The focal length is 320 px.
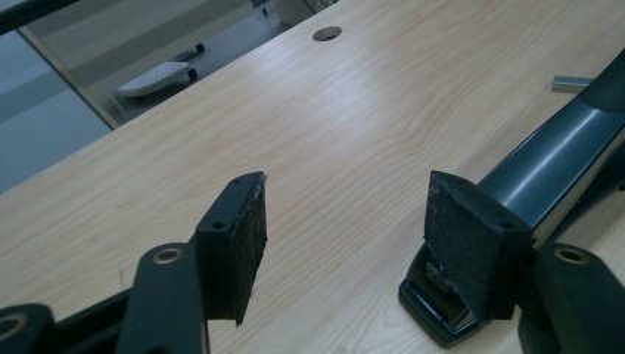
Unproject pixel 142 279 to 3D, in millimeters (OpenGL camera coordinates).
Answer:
(-32, -19, -60)

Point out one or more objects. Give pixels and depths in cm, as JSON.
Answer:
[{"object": "stapler", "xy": [544, 161], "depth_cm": 17.0}]

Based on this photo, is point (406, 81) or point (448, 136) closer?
point (448, 136)

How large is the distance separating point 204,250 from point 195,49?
7.680 feet

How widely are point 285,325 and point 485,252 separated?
196mm

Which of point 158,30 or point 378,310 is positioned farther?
point 158,30

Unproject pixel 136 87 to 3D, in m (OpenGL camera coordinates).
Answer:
(-1.000, 0.502, -1.798)

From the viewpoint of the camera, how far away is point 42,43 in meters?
1.105

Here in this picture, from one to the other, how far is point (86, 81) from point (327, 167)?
4.378ft

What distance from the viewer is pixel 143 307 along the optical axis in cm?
5.3

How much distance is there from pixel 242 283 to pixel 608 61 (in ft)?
1.401

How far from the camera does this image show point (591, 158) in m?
0.165

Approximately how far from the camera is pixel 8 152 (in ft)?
3.817

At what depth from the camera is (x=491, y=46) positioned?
389 mm

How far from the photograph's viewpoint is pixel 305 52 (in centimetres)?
50.0

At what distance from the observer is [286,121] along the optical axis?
15.57 inches

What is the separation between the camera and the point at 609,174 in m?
0.232

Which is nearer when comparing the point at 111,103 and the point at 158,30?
the point at 158,30
